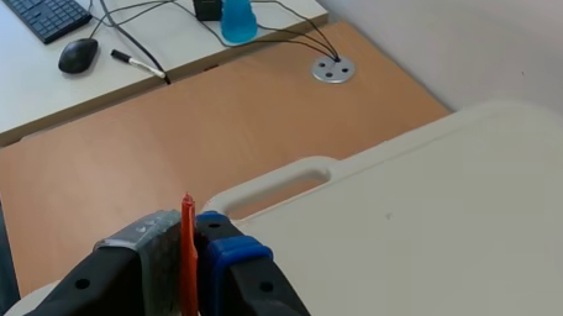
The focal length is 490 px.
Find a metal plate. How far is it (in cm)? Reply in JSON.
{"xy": [331, 72], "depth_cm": 84.8}
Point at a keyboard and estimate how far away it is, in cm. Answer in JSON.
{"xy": [51, 14], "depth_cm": 102.2}
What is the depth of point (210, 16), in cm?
94.8
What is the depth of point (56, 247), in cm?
69.2
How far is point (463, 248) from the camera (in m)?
0.376
